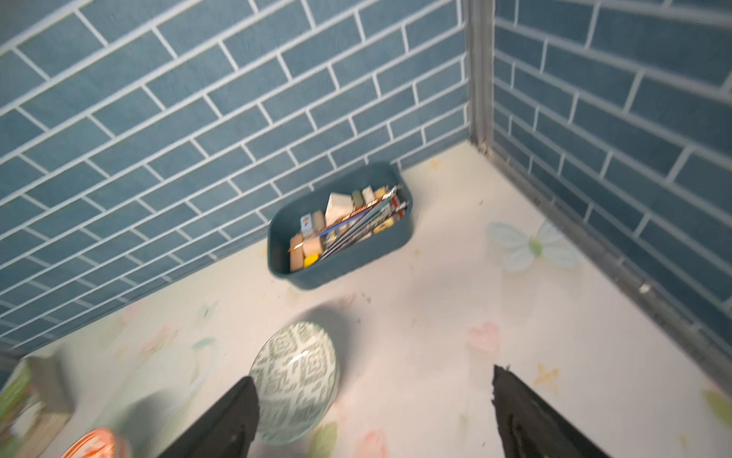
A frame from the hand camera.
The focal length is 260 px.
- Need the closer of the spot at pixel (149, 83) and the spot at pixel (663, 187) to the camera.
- The spot at pixel (663, 187).
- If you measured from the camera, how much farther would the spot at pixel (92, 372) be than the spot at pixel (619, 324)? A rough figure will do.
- About 23 centimetres.
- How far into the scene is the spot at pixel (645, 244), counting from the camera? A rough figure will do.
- About 31 centimetres.
